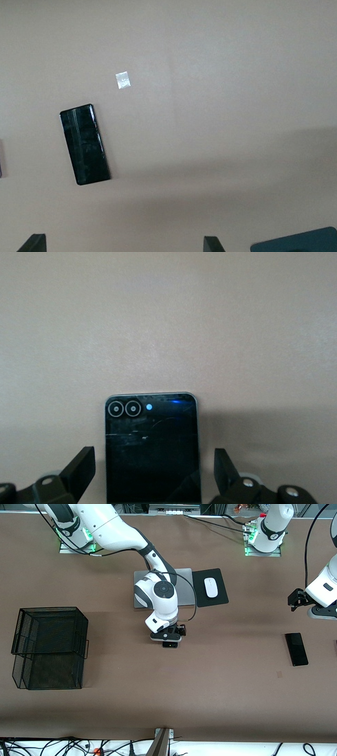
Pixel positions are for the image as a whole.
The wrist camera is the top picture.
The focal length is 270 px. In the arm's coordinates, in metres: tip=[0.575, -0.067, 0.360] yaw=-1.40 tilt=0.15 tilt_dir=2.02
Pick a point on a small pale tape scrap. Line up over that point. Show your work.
Small pale tape scrap: at (124, 80)
Where the gripper would land: (163, 148)
Gap right in the image ≈ -0.075 m
Gap up in the image ≈ 0.134 m
Image right, in the arm's axes = (cos(yaw), sin(yaw)) = (cos(-1.40), sin(-1.40)) = (0.170, -0.985)
Image up, in the arm's axes = (-sin(yaw), cos(yaw)) = (0.985, 0.170)
Move = gap right × image right + gap up × image up = -0.075 × (0.170, -0.985) + 0.134 × (0.985, 0.170) = (0.119, 0.097) m
Goal = tip + move = (0.575, -0.067) + (0.119, 0.097) = (0.694, 0.030) m
Distance to move = √(0.119² + 0.097²) = 0.154 m
Lined up before the move (within 0.02 m)? 0.154 ≥ 0.02, so no
